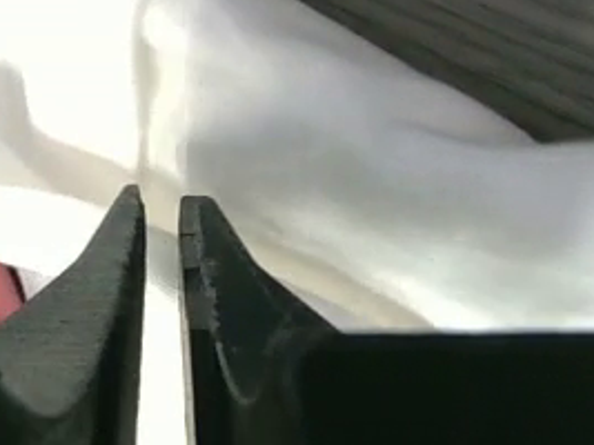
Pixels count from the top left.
The depth at pixel (479, 12) is 12 cm.
Of pixel (301, 176) and pixel (43, 96), the one farther from the camera is pixel (43, 96).
Measured point to point, pixel (361, 216) and pixel (263, 1) are 3 cm apart.
The camera is separated from pixel (261, 223) by 14 cm.
The distance between the camera and pixel (143, 78) comes out to 13 cm.
The image puts pixel (361, 216) at a depth of 13 cm.
The depth at pixel (263, 1) is 12 cm.
